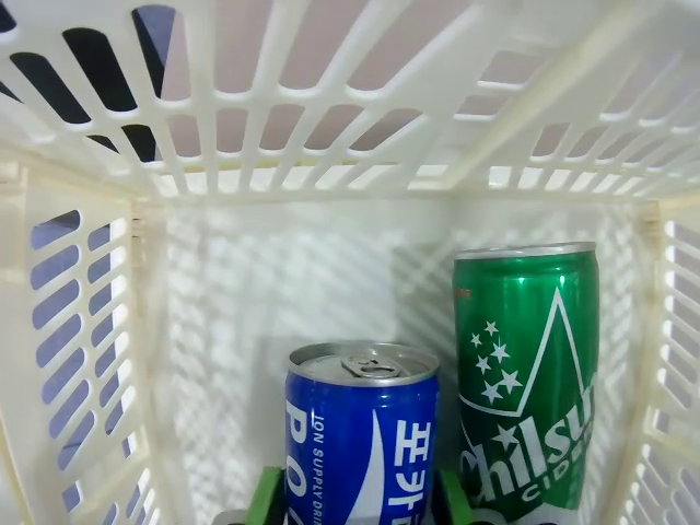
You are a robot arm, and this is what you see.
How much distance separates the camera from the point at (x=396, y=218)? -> roughly 14.2 cm
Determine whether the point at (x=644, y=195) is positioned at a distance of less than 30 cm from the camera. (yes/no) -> yes
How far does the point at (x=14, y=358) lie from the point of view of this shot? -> roughly 7.4 cm
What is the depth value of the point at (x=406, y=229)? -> roughly 14.3 cm
